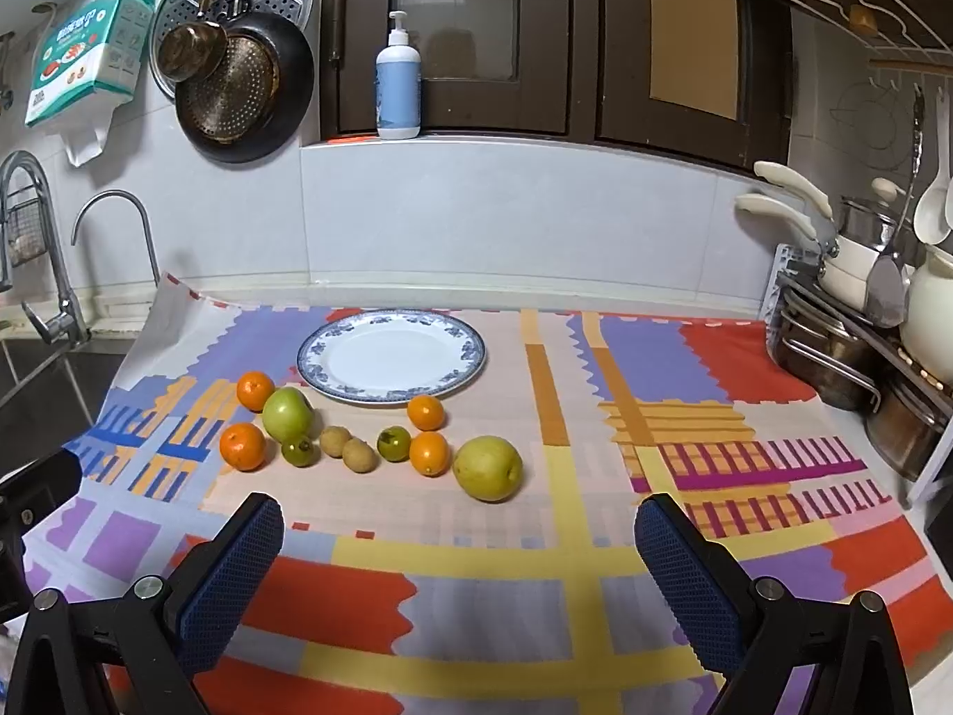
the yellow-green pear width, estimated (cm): 5.3
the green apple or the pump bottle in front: green apple
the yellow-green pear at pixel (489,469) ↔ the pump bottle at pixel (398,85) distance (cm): 46.7
